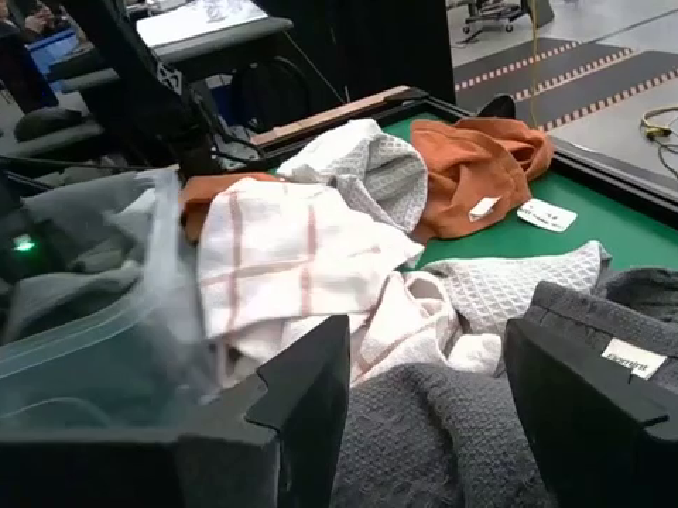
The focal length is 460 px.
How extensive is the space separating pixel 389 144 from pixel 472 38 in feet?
15.394

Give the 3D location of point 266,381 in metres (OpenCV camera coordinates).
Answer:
(-0.011, 0.020, 0.072)

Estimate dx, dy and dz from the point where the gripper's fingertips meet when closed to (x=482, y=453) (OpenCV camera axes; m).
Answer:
(0.015, 0.034, 0.009)

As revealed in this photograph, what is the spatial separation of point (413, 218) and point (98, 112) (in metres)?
0.766

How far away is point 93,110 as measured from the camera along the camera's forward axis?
93.4cm

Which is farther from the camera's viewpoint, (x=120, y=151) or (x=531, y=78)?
(x=531, y=78)

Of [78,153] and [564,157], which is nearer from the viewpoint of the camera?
[564,157]

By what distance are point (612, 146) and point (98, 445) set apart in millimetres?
2625

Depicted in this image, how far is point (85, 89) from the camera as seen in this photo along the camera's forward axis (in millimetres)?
905

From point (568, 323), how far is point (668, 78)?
3.328 m

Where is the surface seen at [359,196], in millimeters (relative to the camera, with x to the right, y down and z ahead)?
(20, -52, 418)

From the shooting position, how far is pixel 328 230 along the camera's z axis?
323 mm

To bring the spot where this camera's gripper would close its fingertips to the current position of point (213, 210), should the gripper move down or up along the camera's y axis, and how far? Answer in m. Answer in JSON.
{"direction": "up", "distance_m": 0.050}

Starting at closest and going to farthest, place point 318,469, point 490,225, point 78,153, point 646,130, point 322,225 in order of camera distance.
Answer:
1. point 318,469
2. point 322,225
3. point 490,225
4. point 78,153
5. point 646,130

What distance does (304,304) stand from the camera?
0.978ft

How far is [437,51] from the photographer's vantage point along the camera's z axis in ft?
6.764

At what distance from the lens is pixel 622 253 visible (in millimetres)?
363

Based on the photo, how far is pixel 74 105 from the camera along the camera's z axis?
1063 mm

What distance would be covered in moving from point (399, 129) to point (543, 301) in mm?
517

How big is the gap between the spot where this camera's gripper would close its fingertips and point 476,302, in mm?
200

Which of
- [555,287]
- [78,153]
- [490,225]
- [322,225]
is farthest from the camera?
[78,153]

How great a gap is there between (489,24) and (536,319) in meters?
5.176

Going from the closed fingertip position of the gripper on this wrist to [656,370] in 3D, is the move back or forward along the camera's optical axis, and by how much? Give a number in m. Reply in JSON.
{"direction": "forward", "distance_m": 0.072}

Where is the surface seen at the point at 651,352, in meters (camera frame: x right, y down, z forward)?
(0.137, 0.043, 0.186)

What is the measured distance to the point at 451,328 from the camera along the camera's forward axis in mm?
289

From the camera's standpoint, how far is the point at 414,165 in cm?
43.6
